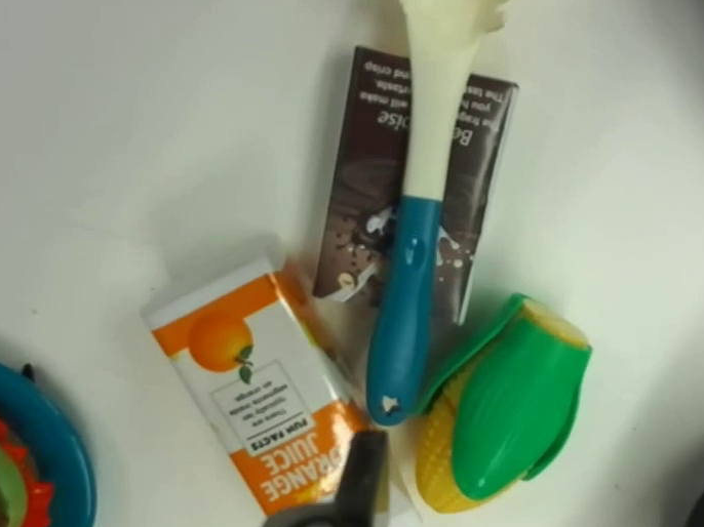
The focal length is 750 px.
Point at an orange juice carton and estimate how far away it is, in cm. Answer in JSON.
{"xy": [233, 386], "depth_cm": 20.5}
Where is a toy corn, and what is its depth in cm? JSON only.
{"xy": [517, 410], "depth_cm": 21.4}
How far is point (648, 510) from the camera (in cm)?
28.9
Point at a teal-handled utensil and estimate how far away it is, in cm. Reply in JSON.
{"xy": [403, 296], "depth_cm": 21.5}
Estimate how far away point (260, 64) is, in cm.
22.5
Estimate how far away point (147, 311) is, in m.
0.204
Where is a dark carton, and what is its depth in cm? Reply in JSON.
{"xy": [357, 186], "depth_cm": 21.7}
